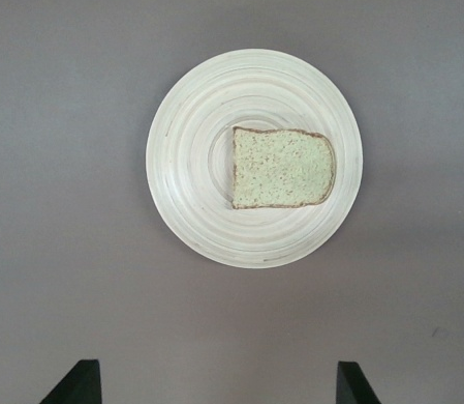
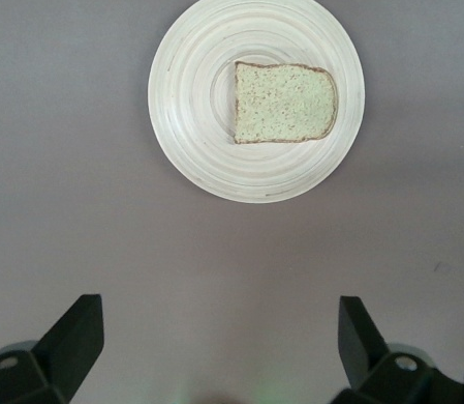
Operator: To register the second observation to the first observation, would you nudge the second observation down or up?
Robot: down
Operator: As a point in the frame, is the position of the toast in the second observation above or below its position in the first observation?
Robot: above
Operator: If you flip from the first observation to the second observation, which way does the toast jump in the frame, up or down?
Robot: up
